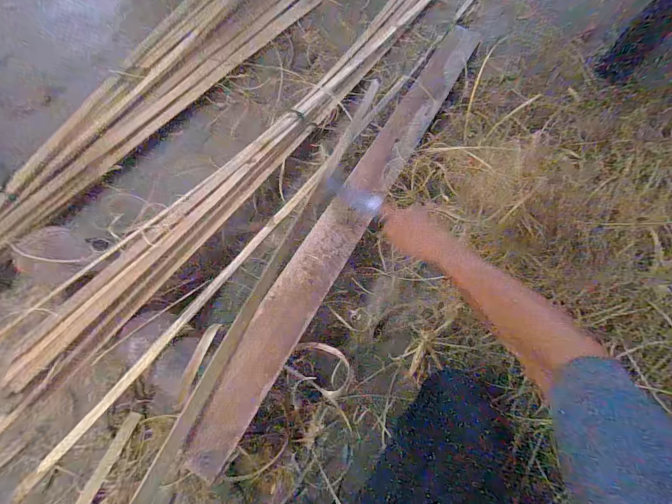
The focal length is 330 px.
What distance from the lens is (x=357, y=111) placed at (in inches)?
28.38

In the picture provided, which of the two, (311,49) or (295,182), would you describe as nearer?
(295,182)

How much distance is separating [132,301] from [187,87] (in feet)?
1.603

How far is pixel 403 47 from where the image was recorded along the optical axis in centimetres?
80.3

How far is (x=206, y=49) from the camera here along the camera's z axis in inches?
29.87

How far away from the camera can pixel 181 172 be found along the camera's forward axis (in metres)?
0.691

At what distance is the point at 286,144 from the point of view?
0.668 m

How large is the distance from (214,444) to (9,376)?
11.60 inches

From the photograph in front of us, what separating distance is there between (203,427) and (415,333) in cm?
34.9

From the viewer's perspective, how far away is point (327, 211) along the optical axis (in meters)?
0.595

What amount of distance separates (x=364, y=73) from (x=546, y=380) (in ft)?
2.278

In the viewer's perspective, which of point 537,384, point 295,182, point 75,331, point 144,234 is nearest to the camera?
point 537,384

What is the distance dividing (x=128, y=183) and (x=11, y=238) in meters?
0.207

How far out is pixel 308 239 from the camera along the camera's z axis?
0.568 m

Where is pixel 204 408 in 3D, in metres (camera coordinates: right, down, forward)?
(-0.177, 0.211, 0.451)

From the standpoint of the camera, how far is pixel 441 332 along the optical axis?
21.75 inches

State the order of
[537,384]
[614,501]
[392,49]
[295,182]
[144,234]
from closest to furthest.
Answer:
[614,501] → [537,384] → [144,234] → [295,182] → [392,49]

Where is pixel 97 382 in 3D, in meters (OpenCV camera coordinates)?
(-0.396, 0.217, 0.553)

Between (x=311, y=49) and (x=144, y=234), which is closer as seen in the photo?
(x=144, y=234)

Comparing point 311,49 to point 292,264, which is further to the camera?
point 311,49

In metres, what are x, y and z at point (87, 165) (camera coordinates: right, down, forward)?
(-0.482, -0.168, 0.641)

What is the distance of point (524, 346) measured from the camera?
0.458 m

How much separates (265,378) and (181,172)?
46.2 cm
